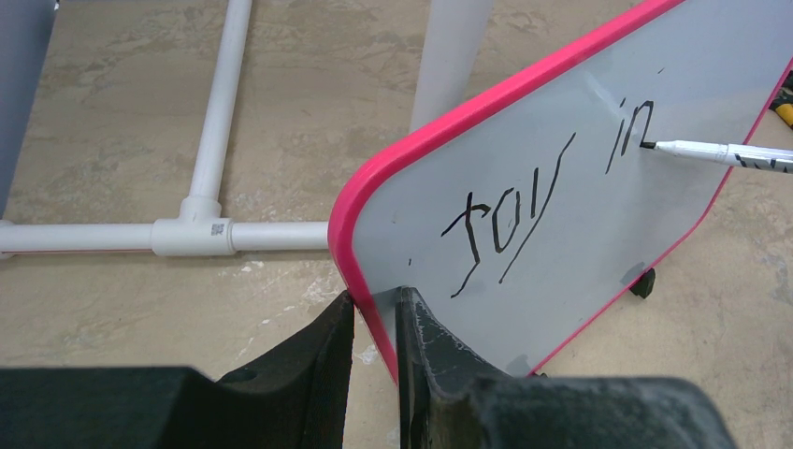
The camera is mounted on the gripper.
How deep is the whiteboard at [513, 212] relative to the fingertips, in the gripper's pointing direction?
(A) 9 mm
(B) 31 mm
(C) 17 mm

(B) 31 mm

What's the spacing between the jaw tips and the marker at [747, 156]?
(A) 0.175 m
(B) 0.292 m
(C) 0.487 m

(A) 0.175 m

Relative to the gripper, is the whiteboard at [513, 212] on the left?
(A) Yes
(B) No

(B) No

